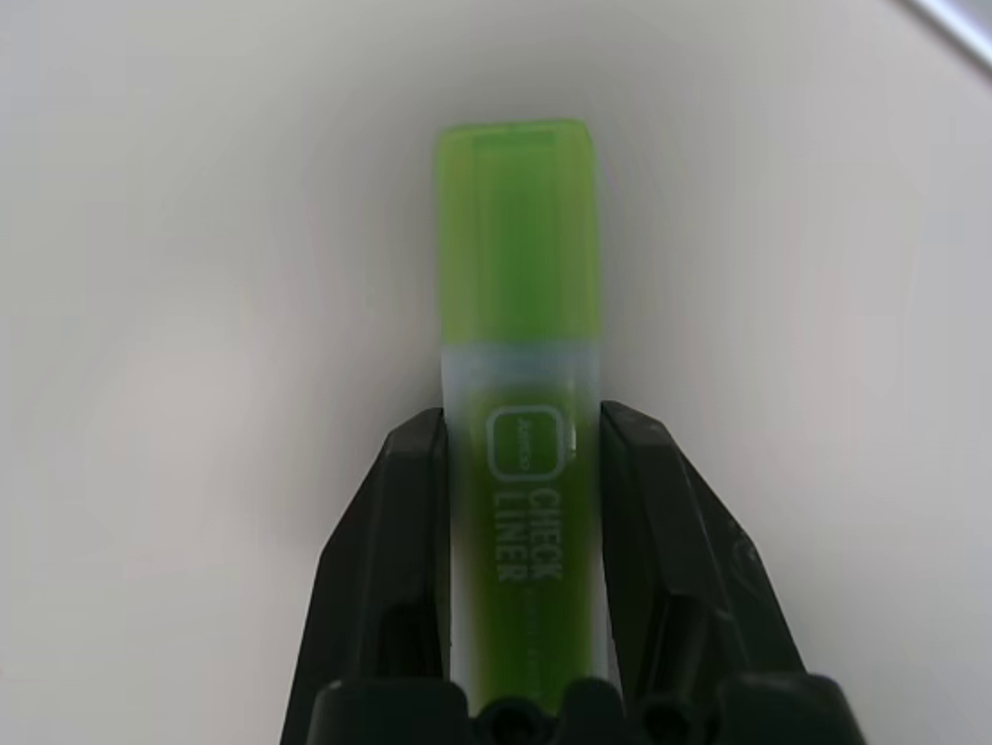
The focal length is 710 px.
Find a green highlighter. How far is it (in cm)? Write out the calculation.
Pixel: (515, 182)
Edge pixels: (445, 419), (597, 415)
Apparent span = sqrt((597 - 445)^2 + (419 - 415)^2) = 152 px
True span ≈ 2.4 cm
Depth = focal length * true span / apparent span = 710 * 2.4 / 152 = 11.2 cm
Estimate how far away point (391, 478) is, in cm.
9.9
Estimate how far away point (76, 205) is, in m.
0.157
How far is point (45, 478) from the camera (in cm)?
16.2
